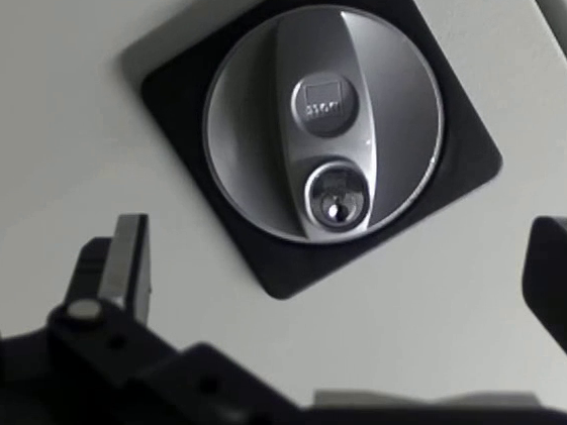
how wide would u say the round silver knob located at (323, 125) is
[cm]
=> The true width of the round silver knob located at (323, 125) is 7 centimeters.
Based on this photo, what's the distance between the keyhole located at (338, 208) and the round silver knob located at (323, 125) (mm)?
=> The distance separating the keyhole located at (338, 208) and the round silver knob located at (323, 125) is roughly 26 millimeters.
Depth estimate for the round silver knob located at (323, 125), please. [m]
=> Seen from the camera, the round silver knob located at (323, 125) lies at a depth of 0.21 meters.
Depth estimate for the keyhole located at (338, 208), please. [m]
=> The range from the camera to the keyhole located at (338, 208) is 0.21 meters.
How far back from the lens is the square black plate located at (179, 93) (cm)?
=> Looking through the camera, the square black plate located at (179, 93) is about 22 centimeters away.
